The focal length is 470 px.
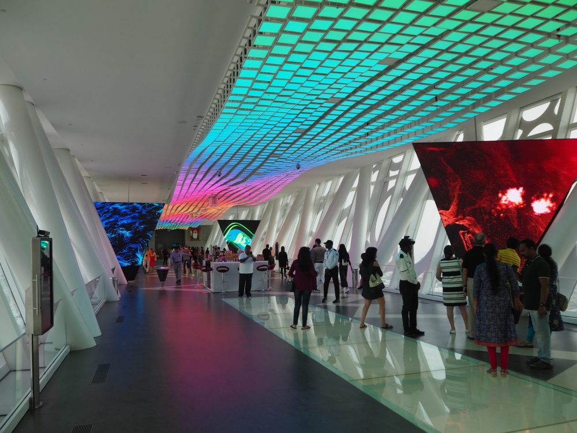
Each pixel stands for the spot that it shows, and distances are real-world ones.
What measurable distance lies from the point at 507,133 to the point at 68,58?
9.50 meters

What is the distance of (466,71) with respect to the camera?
301 inches

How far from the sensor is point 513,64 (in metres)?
7.33

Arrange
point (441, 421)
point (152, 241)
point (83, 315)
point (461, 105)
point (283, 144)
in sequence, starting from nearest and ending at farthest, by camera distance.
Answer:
point (441, 421), point (83, 315), point (461, 105), point (283, 144), point (152, 241)

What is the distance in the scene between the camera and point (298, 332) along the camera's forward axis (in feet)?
25.4

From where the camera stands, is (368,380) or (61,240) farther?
(61,240)

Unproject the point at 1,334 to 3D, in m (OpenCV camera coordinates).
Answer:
(-3.55, 1.46, 5.79)

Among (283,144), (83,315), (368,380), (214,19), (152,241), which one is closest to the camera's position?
(368,380)

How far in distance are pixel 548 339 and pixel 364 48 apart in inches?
175

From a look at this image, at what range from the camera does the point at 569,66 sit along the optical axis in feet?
24.0

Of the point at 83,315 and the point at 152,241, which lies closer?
the point at 83,315

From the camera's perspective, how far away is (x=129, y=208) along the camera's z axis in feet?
62.7

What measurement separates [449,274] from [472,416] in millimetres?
3478

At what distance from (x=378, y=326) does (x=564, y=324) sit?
326 centimetres

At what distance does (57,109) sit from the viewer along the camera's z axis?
988 centimetres

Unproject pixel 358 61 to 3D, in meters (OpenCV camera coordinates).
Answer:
(1.08, -2.39, 7.21)

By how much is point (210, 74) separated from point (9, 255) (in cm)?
416

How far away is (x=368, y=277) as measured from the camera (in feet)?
25.6

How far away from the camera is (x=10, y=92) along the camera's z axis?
8.59 meters

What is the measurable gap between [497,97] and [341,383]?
21.1ft

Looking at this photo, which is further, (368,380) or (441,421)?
(368,380)

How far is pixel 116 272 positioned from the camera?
56.5 feet

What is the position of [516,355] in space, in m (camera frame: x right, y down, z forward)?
(2.96, 1.80, 6.08)
